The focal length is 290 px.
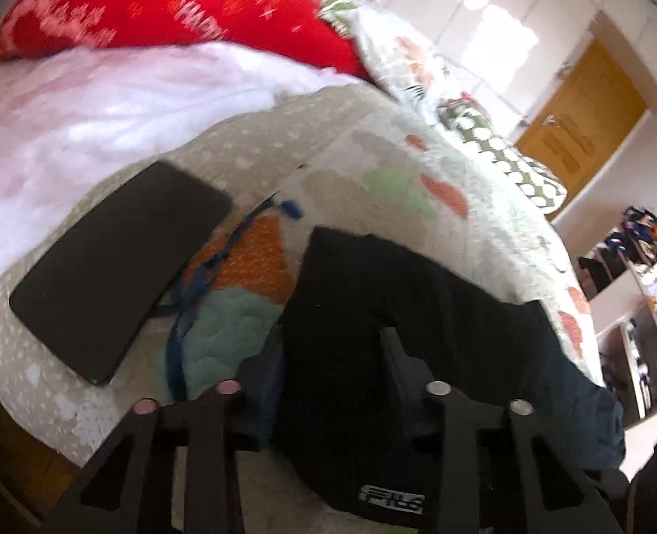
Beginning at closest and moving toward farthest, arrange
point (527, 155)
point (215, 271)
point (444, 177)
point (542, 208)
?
point (215, 271) < point (444, 177) < point (542, 208) < point (527, 155)

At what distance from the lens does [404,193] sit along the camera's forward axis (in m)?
0.319

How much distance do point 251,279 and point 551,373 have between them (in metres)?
0.283

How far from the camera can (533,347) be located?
207mm

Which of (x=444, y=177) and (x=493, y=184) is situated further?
(x=493, y=184)

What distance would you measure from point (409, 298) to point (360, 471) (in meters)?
0.106

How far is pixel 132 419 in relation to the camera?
0.186 ft

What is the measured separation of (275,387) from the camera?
0.087 meters

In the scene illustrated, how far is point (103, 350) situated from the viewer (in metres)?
0.098

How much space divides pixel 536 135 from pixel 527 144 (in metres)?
0.150

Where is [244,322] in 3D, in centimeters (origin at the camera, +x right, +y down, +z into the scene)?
(-4.6, 3.0, 14.9)

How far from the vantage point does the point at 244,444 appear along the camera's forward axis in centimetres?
6.4

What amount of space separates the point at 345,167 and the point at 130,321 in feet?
0.842

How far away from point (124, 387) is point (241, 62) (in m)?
0.547

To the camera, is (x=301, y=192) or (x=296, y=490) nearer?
(x=296, y=490)

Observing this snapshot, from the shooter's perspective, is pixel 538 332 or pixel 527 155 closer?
pixel 538 332

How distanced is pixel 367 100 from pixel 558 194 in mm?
595

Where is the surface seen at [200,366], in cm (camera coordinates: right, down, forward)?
(-6.3, 4.9, 12.4)

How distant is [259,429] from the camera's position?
6.5cm

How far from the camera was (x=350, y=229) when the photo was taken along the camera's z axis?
238 millimetres

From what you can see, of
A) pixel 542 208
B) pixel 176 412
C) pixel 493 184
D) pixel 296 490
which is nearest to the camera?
pixel 176 412

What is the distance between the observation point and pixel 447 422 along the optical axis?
61 millimetres

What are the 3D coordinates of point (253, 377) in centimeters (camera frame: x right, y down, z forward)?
(-2.4, 3.5, 8.3)
